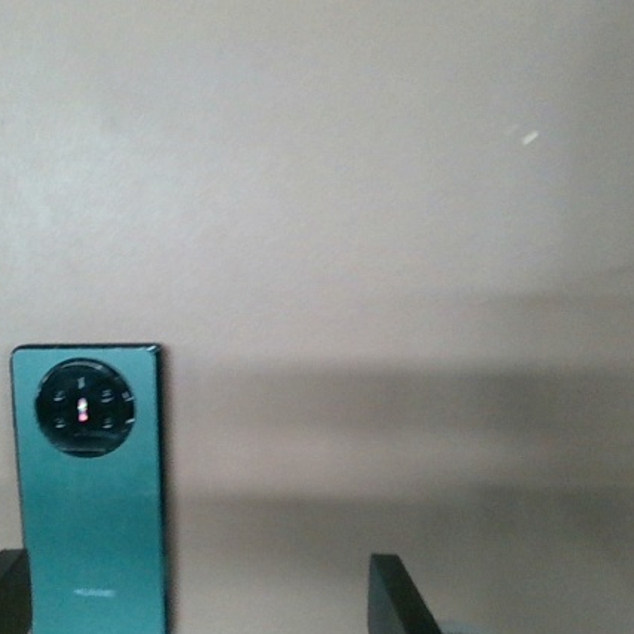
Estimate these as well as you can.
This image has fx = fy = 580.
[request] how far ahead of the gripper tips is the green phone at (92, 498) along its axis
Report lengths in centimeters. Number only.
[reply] 11
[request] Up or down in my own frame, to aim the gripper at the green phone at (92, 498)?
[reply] down
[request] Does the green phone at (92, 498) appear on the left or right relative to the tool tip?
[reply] left
